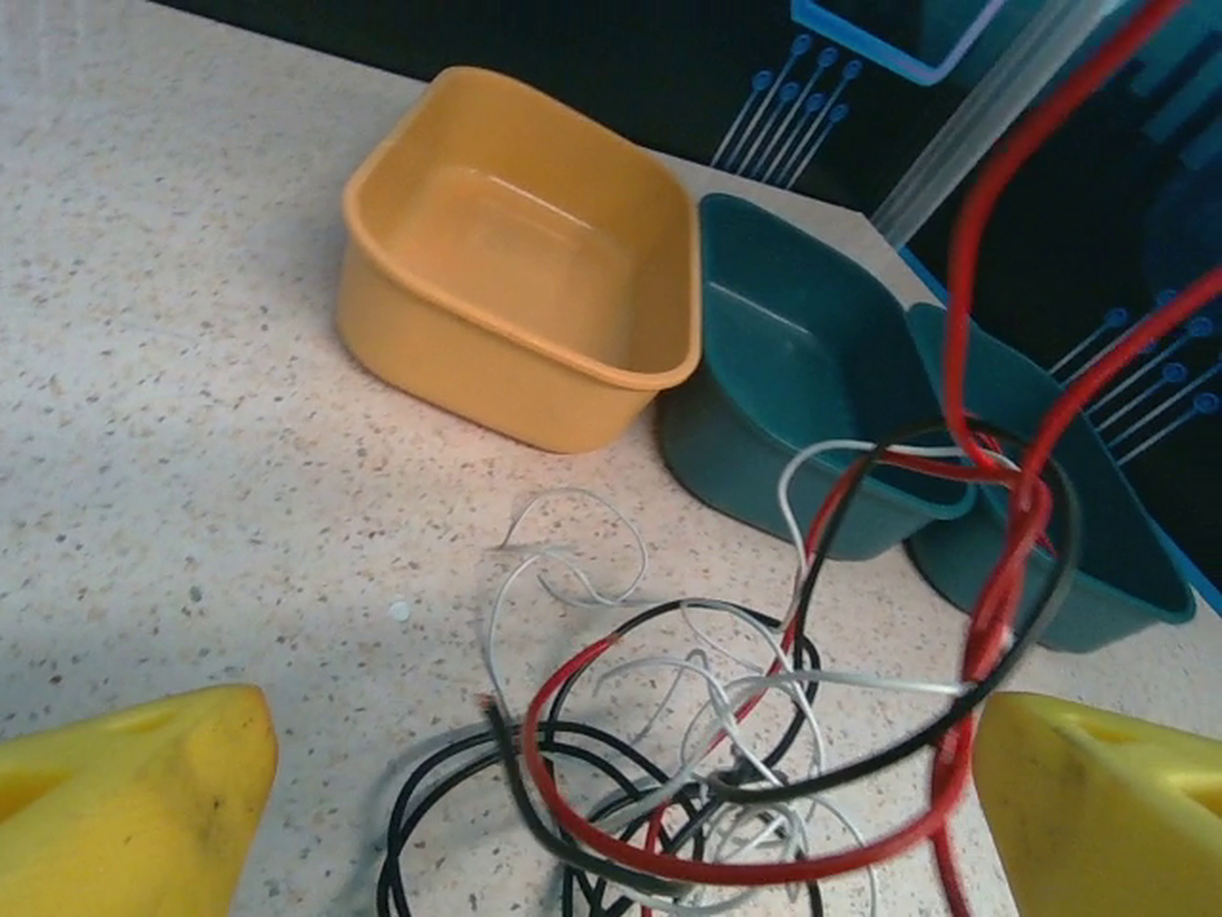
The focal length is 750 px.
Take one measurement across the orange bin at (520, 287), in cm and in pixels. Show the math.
Actual span ≈ 16.0 cm
Edges: (352, 181), (698, 354)
Span in the image = √((698 - 352)² + (354 - 181)²) = 387 px
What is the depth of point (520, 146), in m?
0.463
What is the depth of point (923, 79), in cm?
73.7
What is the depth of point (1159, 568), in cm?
43.6
